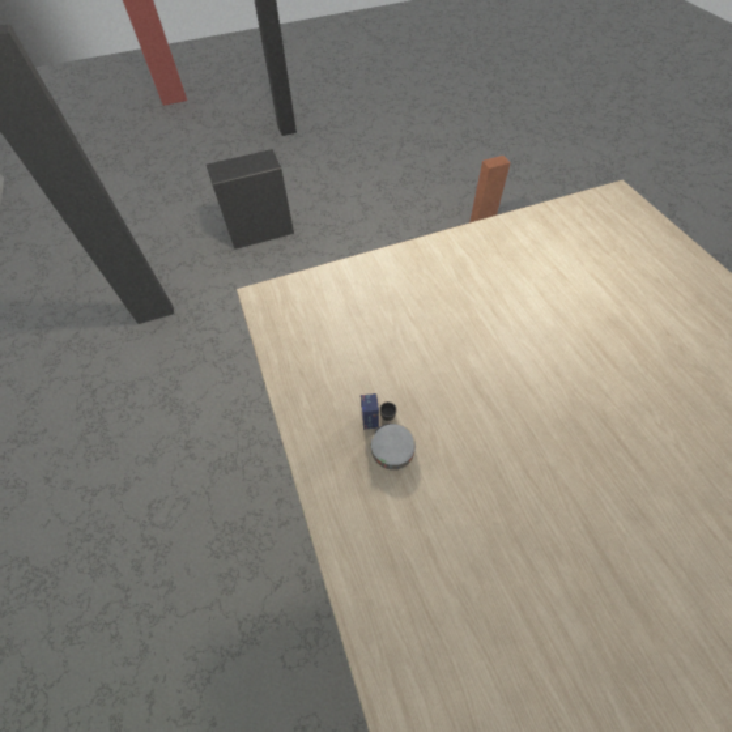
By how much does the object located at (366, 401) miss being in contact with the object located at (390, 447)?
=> 11 millimetres
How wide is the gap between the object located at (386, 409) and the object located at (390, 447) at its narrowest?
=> 18 millimetres
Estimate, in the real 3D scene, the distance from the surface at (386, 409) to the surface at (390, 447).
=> 102 millimetres
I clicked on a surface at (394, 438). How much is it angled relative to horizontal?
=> 0 degrees
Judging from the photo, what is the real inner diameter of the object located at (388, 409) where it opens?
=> 31 millimetres
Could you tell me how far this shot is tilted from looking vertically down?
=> 33 degrees
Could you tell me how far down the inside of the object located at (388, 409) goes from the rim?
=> 19 millimetres
